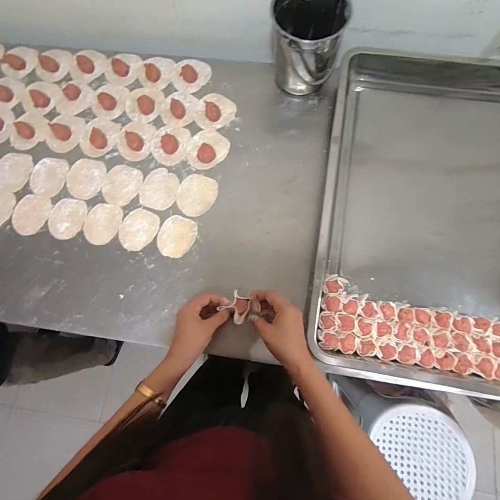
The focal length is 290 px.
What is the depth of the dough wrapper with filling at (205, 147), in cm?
56.8
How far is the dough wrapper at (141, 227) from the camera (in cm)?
54.2
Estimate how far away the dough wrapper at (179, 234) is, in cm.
53.3
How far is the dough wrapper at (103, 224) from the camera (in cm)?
55.0
